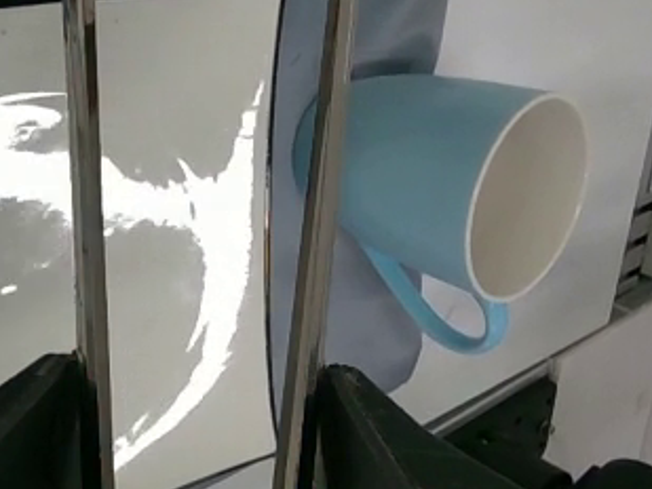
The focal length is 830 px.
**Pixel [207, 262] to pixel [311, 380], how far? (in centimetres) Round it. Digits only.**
22

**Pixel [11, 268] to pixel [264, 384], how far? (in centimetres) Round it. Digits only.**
14

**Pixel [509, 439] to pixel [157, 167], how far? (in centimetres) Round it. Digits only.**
37

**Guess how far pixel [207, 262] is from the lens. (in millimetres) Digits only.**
341

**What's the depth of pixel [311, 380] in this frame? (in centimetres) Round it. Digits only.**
13

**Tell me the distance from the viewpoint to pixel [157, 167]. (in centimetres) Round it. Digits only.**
31

